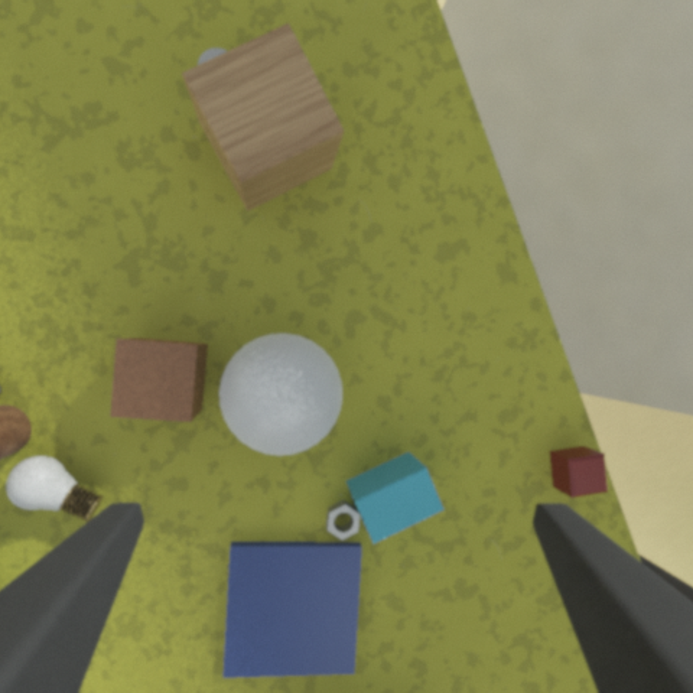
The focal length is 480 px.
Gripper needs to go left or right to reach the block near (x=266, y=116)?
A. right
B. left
B
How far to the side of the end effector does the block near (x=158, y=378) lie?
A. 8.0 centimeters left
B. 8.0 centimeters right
A
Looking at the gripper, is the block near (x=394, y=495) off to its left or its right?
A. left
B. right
B
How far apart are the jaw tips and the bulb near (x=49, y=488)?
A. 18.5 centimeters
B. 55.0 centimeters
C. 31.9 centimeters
A
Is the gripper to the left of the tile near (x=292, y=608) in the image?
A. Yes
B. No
B
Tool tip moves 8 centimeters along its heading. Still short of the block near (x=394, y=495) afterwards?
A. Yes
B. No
A
